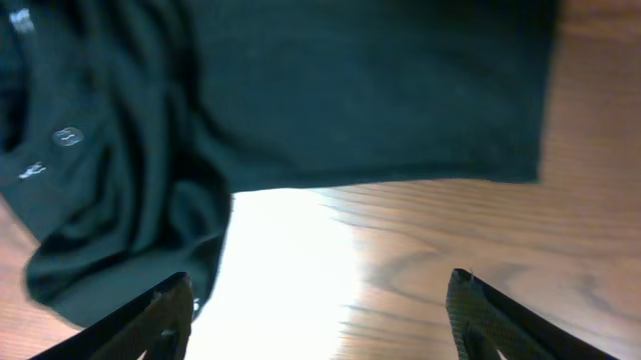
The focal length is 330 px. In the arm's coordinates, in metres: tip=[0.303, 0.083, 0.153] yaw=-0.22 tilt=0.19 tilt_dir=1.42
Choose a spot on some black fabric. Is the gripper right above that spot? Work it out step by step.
Black fabric: pixel (227, 96)
Spot straight below the gripper: (321, 172)
Gap right in the image ~ -0.070 m
Gap up in the image ~ 0.057 m
Image right, in the arm's axes = (cos(yaw), sin(yaw)) = (cos(-0.22), sin(-0.22)) = (0.976, -0.218)
Image up, in the arm's axes = (-sin(yaw), cos(yaw)) = (0.218, 0.976)
Move = gap right * image right + gap up * image up = -0.070 * (0.976, -0.218) + 0.057 * (0.218, 0.976) = (-0.056, 0.071) m
Target = tip + move = (0.303, 0.083) + (-0.056, 0.071) = (0.247, 0.154) m
Distance to move = sqrt((-0.056)**2 + 0.071**2) = 0.090 m
Lined up (within 0.02 m)? 0.090 >= 0.02, so no
